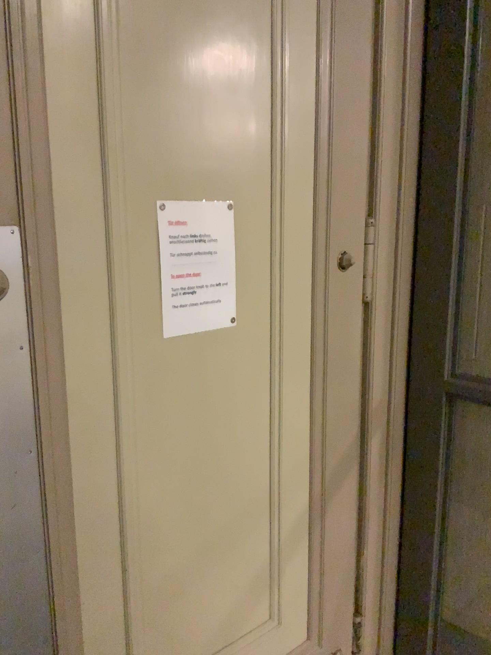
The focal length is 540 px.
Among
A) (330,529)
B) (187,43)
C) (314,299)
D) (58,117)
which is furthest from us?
(330,529)

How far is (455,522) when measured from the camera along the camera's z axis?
6.29 feet

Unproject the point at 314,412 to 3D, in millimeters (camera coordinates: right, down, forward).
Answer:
(194, 254, 1506)

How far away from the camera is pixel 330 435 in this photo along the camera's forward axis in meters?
1.59

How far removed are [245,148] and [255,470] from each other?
2.68 ft

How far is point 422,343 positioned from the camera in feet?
5.64

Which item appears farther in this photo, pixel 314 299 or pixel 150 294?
pixel 314 299

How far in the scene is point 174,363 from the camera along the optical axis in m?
1.22

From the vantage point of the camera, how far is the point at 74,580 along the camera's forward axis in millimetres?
1112

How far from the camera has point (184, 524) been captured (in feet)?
4.27

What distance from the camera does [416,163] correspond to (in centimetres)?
166

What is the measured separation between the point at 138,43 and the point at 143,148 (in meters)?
0.20

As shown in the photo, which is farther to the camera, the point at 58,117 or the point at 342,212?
the point at 342,212

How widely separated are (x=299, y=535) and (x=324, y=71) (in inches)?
49.7

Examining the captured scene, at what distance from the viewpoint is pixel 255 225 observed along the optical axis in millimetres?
1323

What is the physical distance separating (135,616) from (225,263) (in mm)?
831

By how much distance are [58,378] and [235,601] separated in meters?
0.83

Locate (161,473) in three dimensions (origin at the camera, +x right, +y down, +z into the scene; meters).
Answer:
(-0.19, 0.35, 1.24)

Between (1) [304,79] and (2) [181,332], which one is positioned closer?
(2) [181,332]

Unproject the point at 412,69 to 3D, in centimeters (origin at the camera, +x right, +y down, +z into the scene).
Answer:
(49, -74, 160)

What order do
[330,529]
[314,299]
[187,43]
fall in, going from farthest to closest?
[330,529]
[314,299]
[187,43]

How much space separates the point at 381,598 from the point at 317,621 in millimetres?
323

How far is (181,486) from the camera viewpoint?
1.28 meters
